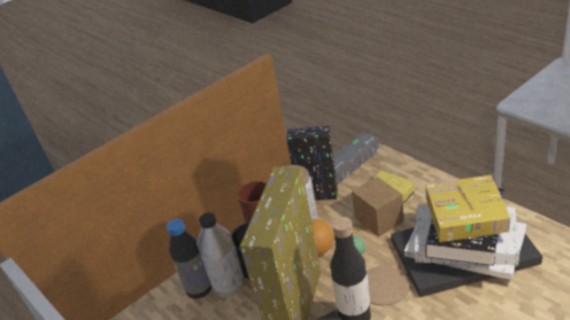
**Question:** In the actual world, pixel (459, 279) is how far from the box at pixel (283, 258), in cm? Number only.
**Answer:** 35.6

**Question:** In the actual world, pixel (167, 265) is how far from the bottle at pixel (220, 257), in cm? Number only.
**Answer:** 64.0

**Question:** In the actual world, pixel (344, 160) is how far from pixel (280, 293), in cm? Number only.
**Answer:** 52.0

